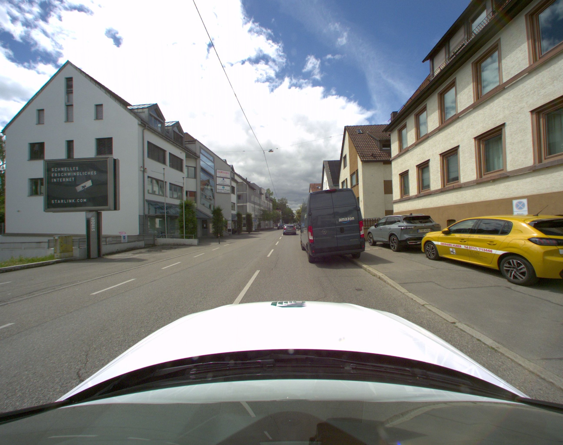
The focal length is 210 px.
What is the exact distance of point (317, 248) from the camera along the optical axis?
750 cm

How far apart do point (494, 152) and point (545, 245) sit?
17.1ft

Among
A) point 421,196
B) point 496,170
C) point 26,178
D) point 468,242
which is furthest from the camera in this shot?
point 26,178

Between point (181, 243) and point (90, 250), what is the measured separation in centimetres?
637

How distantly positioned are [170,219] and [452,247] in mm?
23506

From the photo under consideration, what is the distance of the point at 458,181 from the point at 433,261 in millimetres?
4465

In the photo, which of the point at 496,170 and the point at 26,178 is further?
the point at 26,178

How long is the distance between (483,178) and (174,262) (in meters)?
13.0

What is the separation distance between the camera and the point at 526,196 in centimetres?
630

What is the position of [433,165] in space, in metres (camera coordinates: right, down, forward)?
(7.31, -2.69, 10.36)

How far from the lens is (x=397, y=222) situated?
9.16 m

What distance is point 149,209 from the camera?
1922 centimetres

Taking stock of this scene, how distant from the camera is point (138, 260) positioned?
1052 centimetres

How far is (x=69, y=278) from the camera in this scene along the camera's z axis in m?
7.06

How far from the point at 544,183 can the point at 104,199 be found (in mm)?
17709

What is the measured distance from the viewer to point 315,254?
295 inches

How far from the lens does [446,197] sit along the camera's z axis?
9.53 m

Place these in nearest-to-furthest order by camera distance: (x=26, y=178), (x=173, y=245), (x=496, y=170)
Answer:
1. (x=496, y=170)
2. (x=173, y=245)
3. (x=26, y=178)

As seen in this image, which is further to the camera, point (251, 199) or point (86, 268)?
point (251, 199)

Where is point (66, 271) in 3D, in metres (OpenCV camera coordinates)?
(-8.40, 1.92, 8.07)

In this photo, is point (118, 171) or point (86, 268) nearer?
point (86, 268)

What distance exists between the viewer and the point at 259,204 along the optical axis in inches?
2484

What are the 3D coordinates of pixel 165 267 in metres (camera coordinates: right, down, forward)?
(-4.85, 1.84, 8.51)
